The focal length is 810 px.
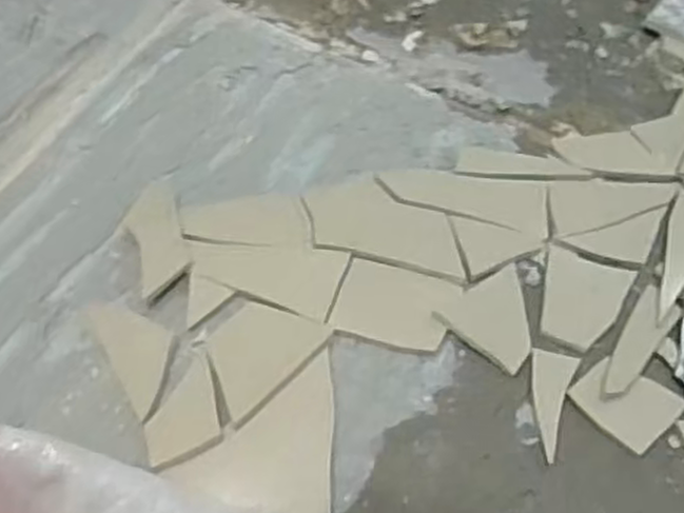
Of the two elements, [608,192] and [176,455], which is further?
[608,192]

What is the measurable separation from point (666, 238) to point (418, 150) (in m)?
0.276

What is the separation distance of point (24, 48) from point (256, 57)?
0.275 m

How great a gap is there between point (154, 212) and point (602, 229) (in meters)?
0.460

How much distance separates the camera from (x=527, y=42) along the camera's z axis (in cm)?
100.0

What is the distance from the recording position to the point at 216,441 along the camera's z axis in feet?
2.303

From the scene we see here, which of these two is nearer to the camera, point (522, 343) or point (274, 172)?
point (522, 343)

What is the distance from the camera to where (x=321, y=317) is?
0.773m

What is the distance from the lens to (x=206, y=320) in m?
0.773

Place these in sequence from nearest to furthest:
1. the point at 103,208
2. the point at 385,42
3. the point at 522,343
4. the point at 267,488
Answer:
the point at 267,488, the point at 522,343, the point at 103,208, the point at 385,42

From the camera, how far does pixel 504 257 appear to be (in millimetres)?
811

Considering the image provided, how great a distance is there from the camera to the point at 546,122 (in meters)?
0.939

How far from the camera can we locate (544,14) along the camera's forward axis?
1.026m

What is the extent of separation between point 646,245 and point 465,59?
1.030 feet

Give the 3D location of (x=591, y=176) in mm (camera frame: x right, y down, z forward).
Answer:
(270, -87, 879)

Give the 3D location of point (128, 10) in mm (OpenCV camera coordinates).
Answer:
(-266, -306, 1006)

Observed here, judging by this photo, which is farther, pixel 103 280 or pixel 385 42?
pixel 385 42

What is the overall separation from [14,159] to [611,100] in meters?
0.683

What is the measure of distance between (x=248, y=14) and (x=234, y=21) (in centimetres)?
2.2

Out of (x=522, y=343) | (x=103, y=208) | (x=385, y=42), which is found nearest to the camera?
(x=522, y=343)

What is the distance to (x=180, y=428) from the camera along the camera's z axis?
0.705 meters

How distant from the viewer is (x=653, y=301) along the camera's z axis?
2.593ft

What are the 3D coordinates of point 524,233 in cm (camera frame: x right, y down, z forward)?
(18.6, -2.4, 83.1)
